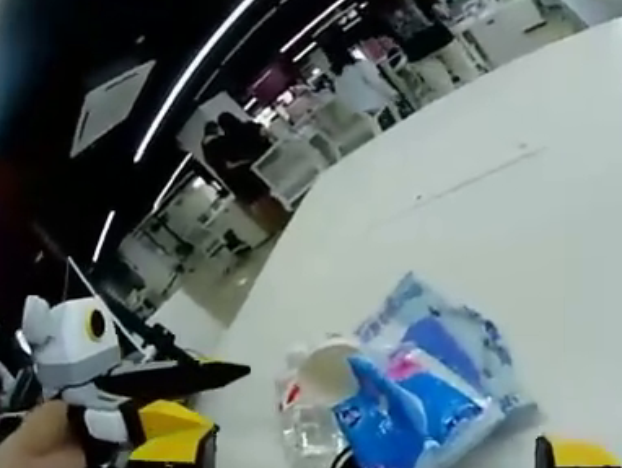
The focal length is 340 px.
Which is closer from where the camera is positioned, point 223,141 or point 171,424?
point 171,424

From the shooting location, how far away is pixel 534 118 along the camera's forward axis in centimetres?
48.2

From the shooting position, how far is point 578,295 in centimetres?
21.8

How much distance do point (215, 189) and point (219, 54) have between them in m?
2.203

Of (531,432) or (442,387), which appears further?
(442,387)

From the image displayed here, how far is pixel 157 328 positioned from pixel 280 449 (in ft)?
1.720

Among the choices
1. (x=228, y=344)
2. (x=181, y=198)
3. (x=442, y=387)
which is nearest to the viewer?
(x=442, y=387)

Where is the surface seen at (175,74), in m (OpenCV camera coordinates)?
(-1.899, -2.193, 4.066)

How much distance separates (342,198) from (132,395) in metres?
0.710

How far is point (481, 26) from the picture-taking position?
2.277 meters

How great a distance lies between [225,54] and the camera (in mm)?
4990

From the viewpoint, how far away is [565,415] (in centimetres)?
16.0

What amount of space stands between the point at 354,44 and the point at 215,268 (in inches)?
143.25

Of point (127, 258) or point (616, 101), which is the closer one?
point (616, 101)

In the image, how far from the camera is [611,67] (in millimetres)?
415

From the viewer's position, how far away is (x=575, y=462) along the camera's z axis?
0.054 metres

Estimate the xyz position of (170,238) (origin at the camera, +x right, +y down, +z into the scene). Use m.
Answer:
(-2.384, 0.011, 5.484)

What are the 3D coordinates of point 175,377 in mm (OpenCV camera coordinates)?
(-126, 121, 272)

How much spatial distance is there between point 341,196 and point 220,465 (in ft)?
2.240

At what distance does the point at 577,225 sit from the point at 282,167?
291.9cm

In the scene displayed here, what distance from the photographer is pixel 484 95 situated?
738 millimetres

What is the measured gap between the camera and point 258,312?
2.401ft

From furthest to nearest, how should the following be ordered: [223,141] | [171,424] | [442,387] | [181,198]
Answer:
[181,198] → [223,141] → [442,387] → [171,424]
